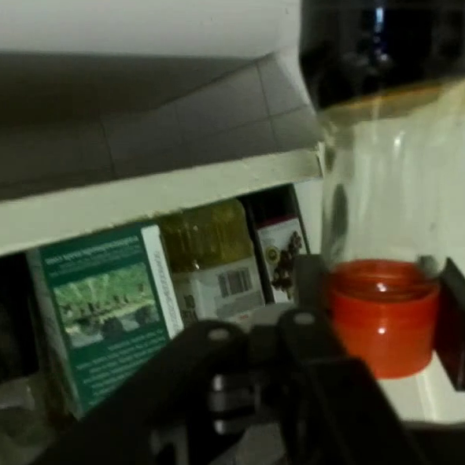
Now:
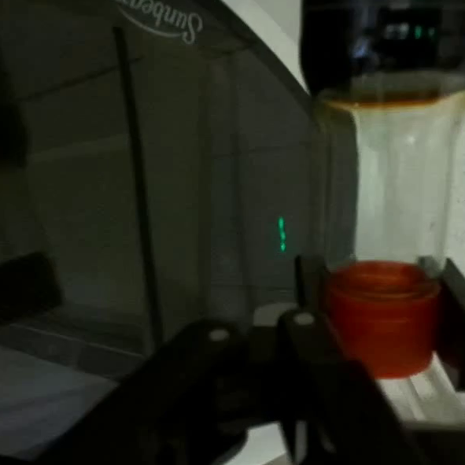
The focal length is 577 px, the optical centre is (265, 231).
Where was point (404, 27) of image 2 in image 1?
moved
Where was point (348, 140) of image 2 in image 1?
moved
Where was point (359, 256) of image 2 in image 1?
moved
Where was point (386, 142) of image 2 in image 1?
moved
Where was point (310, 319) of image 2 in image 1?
on the gripper
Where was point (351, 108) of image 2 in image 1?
moved
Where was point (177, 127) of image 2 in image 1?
out of view
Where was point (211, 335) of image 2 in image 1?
on the gripper
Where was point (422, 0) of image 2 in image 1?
moved
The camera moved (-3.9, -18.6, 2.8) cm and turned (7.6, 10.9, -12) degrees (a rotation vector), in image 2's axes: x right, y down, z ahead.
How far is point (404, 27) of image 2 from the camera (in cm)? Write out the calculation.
In image 1: it moved, so can't triangulate
Depth by eye ~ 11.7 cm
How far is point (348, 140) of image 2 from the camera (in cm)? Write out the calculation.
In image 1: it moved, so can't triangulate
Depth by eye ~ 13.7 cm
